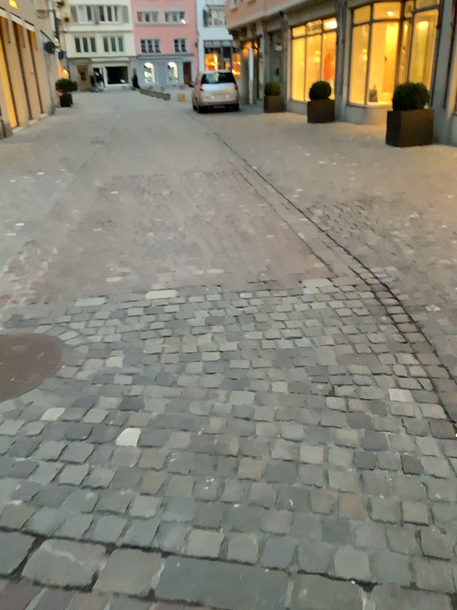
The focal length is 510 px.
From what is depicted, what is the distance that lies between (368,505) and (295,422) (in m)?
0.50

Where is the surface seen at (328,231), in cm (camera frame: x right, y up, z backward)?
(93, 62, -466)

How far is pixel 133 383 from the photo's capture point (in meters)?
2.41

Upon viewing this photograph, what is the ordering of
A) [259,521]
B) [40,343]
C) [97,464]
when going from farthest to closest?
[40,343]
[97,464]
[259,521]

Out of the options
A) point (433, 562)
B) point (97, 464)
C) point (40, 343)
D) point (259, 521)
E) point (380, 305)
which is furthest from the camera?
point (380, 305)

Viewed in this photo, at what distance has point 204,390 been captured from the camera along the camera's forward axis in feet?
7.64

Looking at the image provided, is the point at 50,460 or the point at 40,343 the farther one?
the point at 40,343

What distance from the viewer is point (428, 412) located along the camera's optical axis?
2135 mm

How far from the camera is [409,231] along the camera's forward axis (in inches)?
178

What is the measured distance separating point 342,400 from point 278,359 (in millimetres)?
447

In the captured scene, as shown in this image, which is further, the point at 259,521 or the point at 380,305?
the point at 380,305

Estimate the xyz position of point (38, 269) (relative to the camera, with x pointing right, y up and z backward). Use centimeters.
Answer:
(-155, 24, -412)

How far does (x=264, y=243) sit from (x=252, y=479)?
2.90 metres

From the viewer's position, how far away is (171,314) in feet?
10.3

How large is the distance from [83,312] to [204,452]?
5.34 feet

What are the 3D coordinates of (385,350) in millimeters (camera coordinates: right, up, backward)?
(829, -272, -2650)

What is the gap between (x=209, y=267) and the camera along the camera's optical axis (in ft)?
12.9

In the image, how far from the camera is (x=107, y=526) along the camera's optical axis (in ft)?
5.28

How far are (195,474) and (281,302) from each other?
5.28ft

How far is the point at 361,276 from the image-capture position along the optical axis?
3.67 m

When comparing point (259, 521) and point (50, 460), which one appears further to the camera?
point (50, 460)

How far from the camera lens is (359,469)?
182 centimetres

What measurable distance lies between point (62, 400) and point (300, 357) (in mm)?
1175
